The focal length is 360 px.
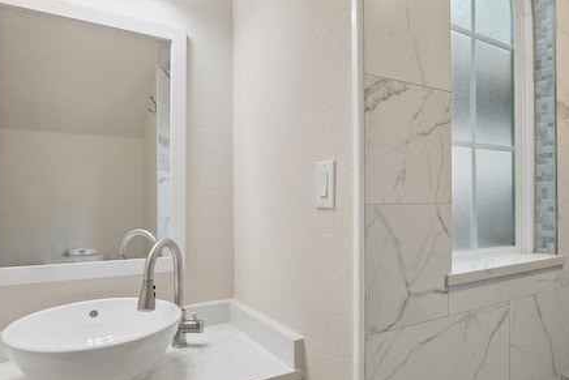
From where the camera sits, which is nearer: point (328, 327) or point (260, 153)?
point (328, 327)

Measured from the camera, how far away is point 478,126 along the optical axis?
4.25 feet

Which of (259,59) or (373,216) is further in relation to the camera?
(259,59)

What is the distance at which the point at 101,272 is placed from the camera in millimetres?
1318

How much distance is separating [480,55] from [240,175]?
1.02 m

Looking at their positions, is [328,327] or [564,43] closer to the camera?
[328,327]

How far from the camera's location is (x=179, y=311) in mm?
1089

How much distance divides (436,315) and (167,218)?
100cm

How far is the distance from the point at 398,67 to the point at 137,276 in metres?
1.15

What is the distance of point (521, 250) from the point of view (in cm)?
136

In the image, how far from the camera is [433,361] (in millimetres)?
929

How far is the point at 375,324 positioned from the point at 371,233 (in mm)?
216

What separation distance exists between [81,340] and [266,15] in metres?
1.20

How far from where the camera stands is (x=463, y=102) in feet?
4.13

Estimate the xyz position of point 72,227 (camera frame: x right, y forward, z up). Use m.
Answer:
(-0.73, 1.30, -0.13)

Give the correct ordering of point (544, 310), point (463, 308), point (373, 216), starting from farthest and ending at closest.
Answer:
point (544, 310) → point (463, 308) → point (373, 216)

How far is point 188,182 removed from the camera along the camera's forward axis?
1472mm

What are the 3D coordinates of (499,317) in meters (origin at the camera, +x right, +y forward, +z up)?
(0.65, 1.07, -0.39)

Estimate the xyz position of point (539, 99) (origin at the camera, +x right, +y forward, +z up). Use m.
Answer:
(0.98, 1.35, 0.34)

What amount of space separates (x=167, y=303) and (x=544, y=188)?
1.40 metres

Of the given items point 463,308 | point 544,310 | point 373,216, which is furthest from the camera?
point 544,310

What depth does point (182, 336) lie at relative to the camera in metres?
1.24

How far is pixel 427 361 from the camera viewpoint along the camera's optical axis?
919 millimetres
